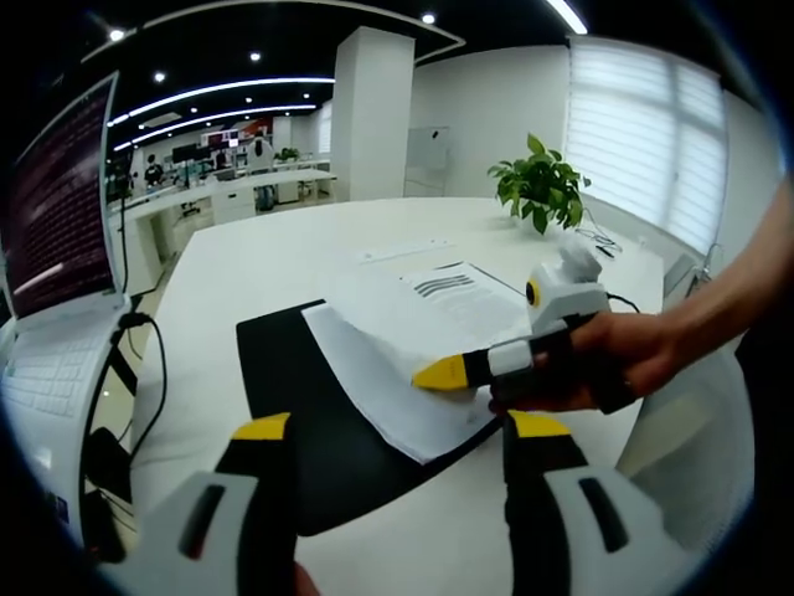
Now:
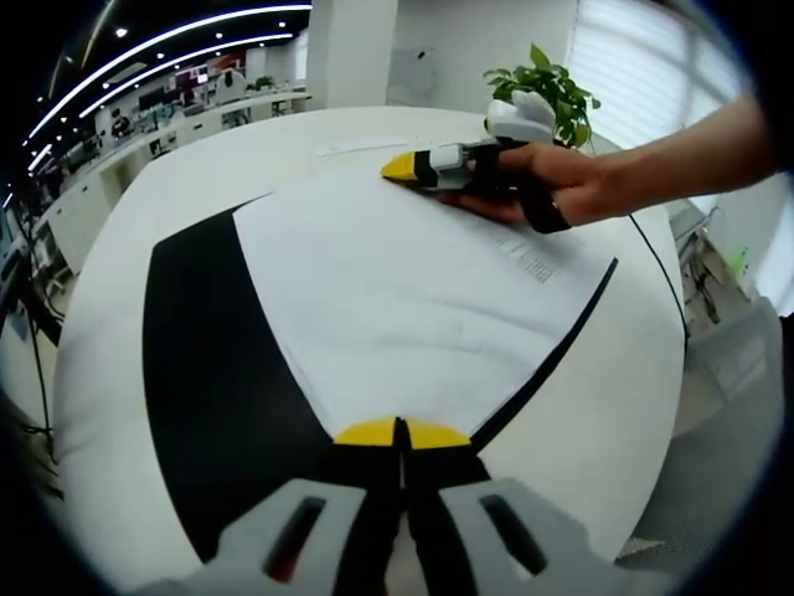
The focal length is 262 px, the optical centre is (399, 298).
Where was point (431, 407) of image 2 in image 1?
[440, 435]
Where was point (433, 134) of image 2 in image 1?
[452, 236]
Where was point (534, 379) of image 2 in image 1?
[502, 423]
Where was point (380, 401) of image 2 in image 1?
[413, 432]
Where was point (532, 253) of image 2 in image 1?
hidden
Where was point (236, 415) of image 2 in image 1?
[331, 440]
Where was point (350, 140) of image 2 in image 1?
[381, 248]
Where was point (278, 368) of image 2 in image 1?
[356, 416]
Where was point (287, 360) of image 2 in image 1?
[361, 412]
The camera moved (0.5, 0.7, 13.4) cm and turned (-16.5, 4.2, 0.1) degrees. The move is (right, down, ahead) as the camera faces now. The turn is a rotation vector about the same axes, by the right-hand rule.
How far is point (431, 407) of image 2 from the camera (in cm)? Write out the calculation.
Same point in image 1: (440, 435)
Lens distortion: too large to triangulate
Estimated depth ≈ 12.6 cm
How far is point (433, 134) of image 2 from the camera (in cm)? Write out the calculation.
Same point in image 1: (452, 236)
Lens distortion: too large to triangulate
Estimated depth ≈ 54.8 cm
